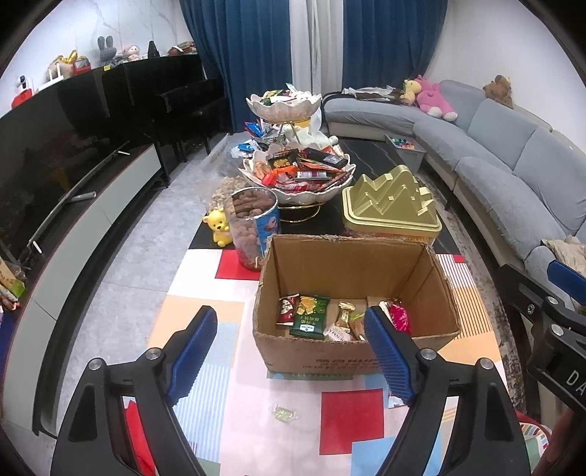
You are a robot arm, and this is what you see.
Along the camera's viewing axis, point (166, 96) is 1101mm out.
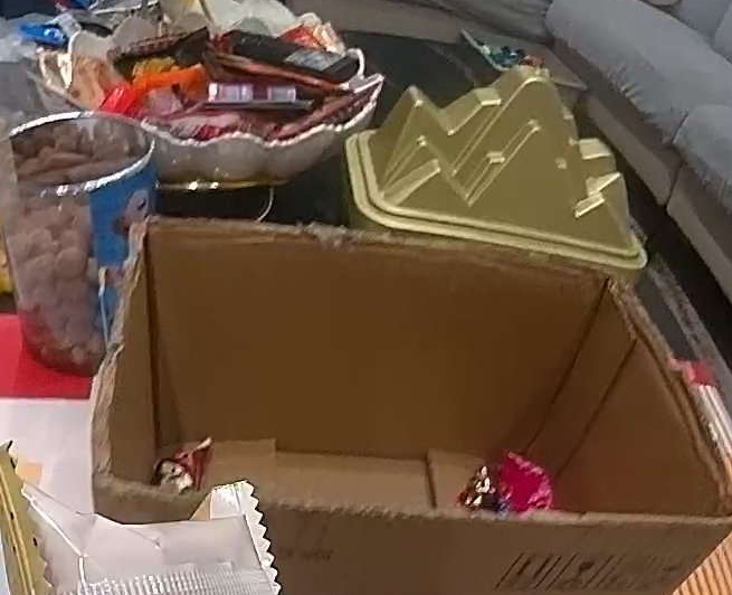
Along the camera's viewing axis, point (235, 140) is 455mm out.
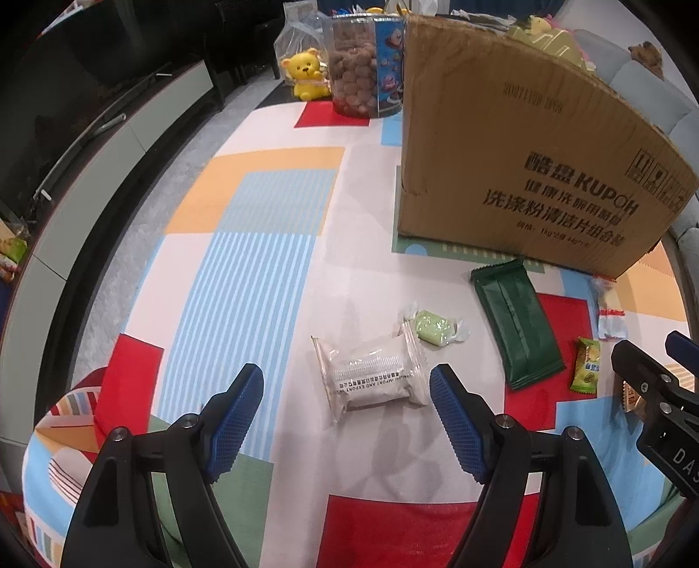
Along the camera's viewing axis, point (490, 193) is 139mm out.
